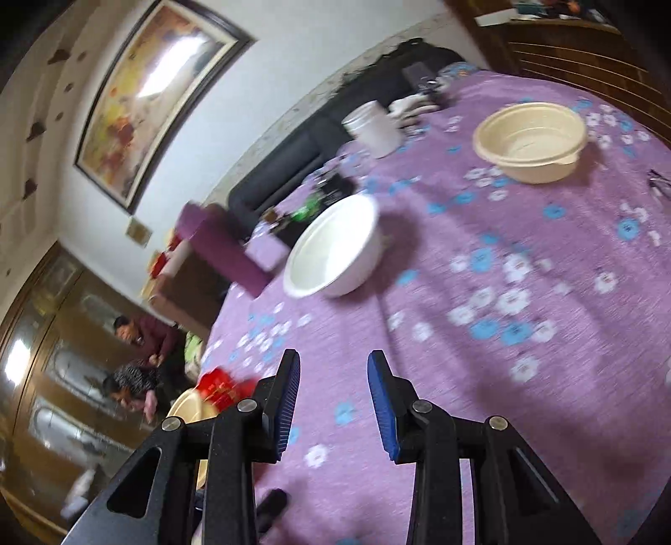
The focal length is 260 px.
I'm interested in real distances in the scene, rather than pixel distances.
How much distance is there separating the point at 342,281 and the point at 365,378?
10.5 centimetres

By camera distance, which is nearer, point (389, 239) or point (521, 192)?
point (521, 192)

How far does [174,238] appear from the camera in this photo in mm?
1496

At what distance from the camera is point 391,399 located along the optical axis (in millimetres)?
81

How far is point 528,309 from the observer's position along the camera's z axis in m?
0.156

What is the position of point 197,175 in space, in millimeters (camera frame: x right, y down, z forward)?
(-1074, -911, 1732)

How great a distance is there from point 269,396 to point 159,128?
2.238 meters

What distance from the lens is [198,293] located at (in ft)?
4.750

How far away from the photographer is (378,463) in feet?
0.559

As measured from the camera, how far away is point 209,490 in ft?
0.134

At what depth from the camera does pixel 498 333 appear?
167 millimetres

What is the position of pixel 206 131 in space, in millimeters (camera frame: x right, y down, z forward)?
(-920, -1163, 1472)

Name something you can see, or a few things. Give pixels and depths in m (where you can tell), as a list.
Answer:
- cream bowl (530, 140)
- white bowl (333, 249): 0.374 m

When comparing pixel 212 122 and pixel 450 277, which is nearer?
pixel 450 277

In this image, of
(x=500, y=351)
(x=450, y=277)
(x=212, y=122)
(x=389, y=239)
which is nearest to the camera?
(x=500, y=351)

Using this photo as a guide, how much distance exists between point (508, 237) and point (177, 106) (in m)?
2.119

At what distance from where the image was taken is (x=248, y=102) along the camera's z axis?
135.8 centimetres

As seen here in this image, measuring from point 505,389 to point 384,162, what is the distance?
1.511 feet
